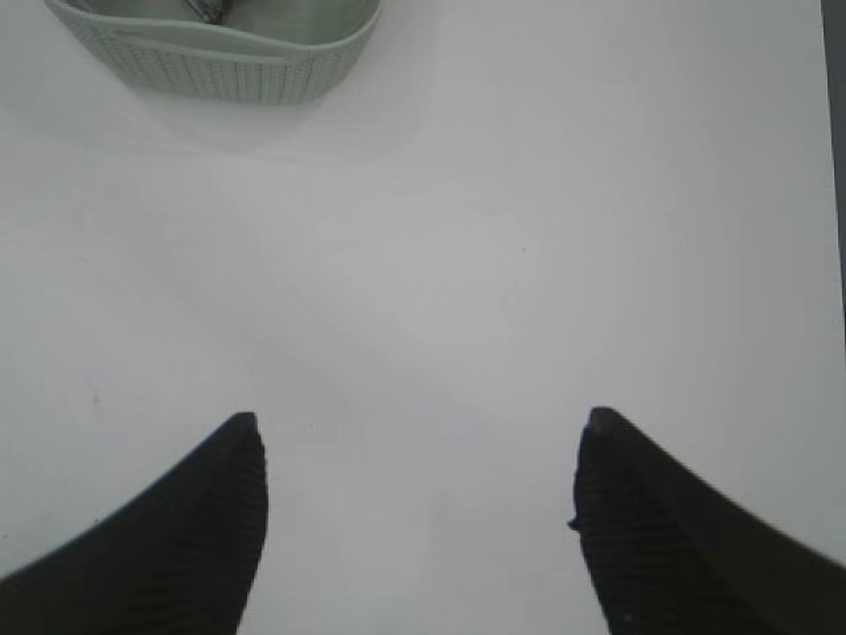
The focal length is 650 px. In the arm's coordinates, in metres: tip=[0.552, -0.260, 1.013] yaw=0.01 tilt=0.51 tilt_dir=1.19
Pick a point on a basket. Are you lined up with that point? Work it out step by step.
Basket: at (280, 52)
Going straight down, the gripper lands at: (321, 359)
Gap right in the image ≈ -0.022 m
Gap up in the image ≈ 0.132 m
Image right, in the arm's axes = (cos(yaw), sin(yaw)) = (cos(0.01), sin(0.01)) = (1.000, 0.010)
Image up, in the arm's axes = (-sin(yaw), cos(yaw)) = (-0.010, 1.000)
Move = gap right × image right + gap up × image up = -0.022 × (1.000, 0.010) + 0.132 × (-0.010, 1.000) = (-0.023, 0.132) m
Target = tip + move = (0.552, -0.260) + (-0.023, 0.132) = (0.529, -0.128) m
Length of the move = √((-0.023)² + 0.132²) = 0.134 m
Lined up (within 0.02 m)? 0.134 ≥ 0.02, so no
